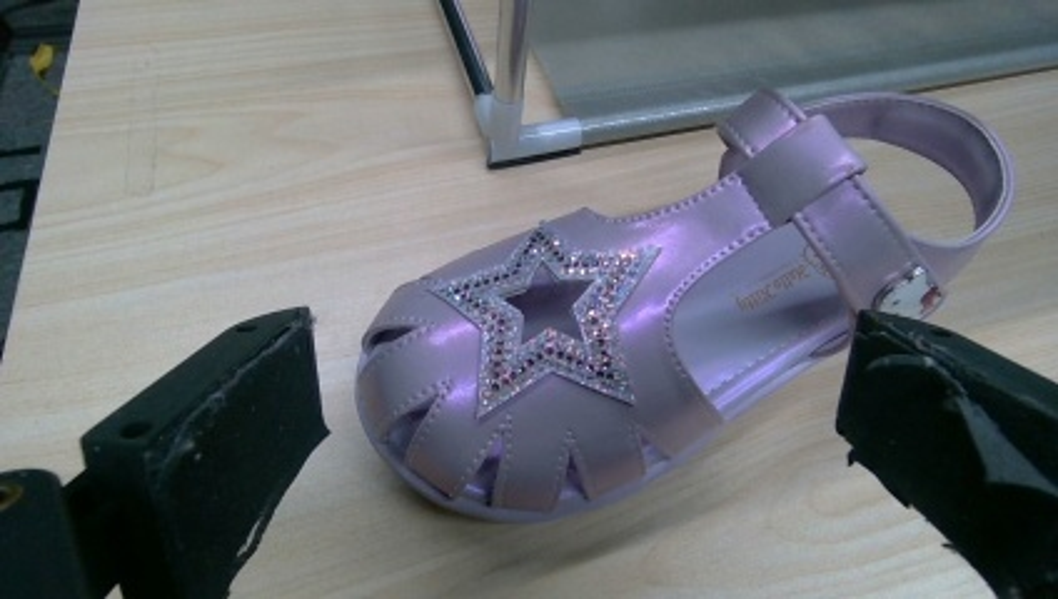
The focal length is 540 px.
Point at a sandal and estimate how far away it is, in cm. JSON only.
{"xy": [562, 360], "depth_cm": 11.4}
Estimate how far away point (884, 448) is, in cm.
7.8
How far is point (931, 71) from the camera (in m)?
0.241
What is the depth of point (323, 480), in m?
0.140
